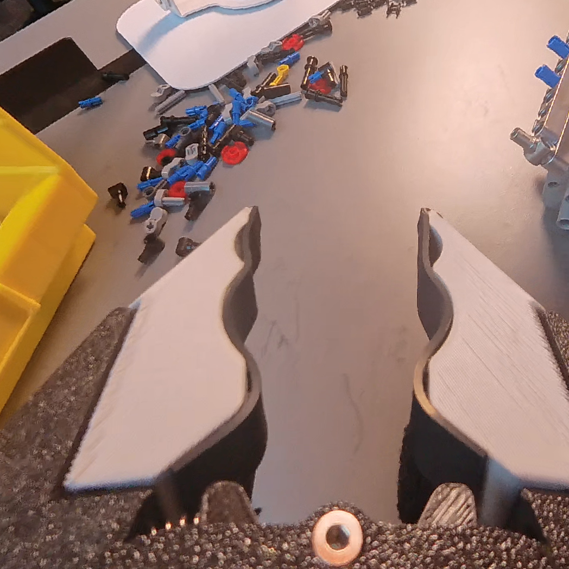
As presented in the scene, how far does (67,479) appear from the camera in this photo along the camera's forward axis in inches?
2.70

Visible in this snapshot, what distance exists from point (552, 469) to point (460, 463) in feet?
0.044

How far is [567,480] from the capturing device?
59 mm

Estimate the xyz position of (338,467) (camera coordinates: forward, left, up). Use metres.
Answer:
(0.159, -0.021, -0.065)

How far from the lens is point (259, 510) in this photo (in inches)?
6.39

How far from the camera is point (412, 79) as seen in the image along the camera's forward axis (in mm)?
239

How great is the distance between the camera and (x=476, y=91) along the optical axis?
219 millimetres

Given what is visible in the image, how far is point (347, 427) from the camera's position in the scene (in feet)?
0.540

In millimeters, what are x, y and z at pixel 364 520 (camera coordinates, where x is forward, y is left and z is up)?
(57, -11, -30)

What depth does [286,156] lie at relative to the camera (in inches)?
9.55

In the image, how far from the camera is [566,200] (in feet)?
0.506

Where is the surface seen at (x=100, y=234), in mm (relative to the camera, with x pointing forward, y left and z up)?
(262, 99, 29)

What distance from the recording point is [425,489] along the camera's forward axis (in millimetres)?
146
